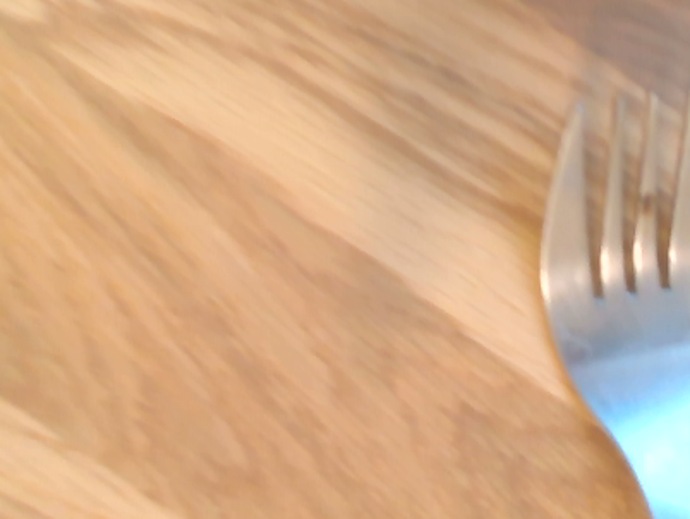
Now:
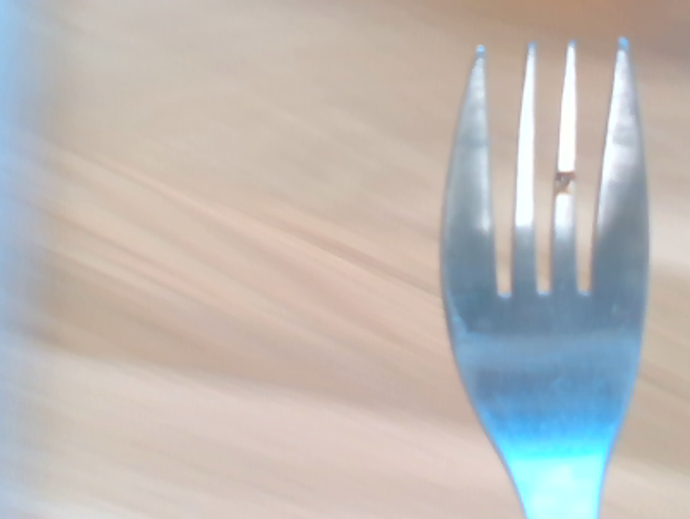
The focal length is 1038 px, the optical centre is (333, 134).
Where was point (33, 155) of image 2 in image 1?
out of view
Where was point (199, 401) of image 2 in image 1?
out of view
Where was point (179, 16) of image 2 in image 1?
out of view
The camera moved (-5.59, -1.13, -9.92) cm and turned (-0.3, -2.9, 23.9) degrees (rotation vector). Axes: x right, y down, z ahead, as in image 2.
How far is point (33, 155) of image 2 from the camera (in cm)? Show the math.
In image 1: out of view, so can't triangulate
Depth: about 27.0 cm
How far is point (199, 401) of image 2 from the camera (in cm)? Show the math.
In image 1: out of view, so can't triangulate
Depth: about 27.6 cm
